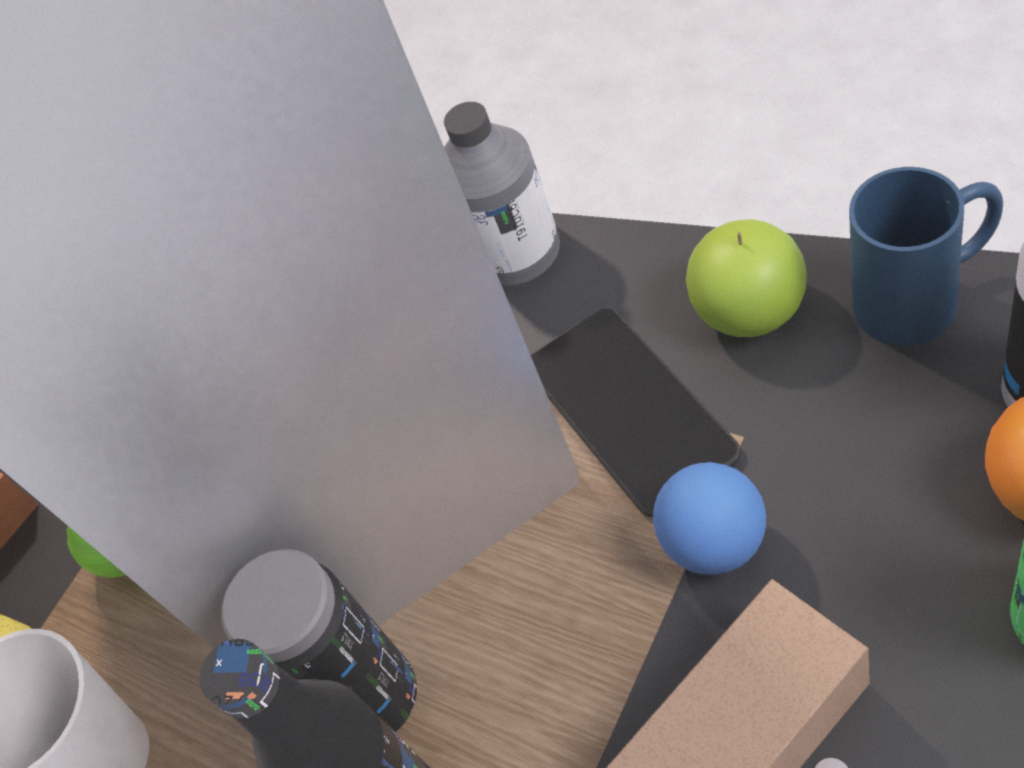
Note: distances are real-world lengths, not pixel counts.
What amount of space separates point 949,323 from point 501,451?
1.017 ft

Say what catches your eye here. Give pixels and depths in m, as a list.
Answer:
- ball (709, 518): 0.707 m
- mug (914, 276): 0.750 m

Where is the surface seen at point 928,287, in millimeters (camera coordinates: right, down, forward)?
(256, -59, 760)

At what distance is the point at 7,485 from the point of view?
2.913 feet

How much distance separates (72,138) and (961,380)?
563 mm

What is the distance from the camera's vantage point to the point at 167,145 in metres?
0.482

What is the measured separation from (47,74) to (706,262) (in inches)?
18.45

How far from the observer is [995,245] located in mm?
1588

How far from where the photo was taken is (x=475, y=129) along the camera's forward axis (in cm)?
81.9

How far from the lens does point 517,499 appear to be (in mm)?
785

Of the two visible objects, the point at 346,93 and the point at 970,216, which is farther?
the point at 970,216

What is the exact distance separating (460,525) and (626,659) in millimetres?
130

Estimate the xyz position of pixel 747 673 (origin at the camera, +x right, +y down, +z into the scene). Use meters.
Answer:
(0.126, 0.155, 0.660)

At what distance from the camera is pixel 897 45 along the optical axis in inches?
71.68

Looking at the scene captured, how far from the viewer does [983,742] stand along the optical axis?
66.4cm

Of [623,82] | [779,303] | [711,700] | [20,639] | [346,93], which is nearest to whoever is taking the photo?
[346,93]

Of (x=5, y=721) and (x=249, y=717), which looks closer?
(x=249, y=717)

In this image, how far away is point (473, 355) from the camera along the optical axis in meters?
0.667
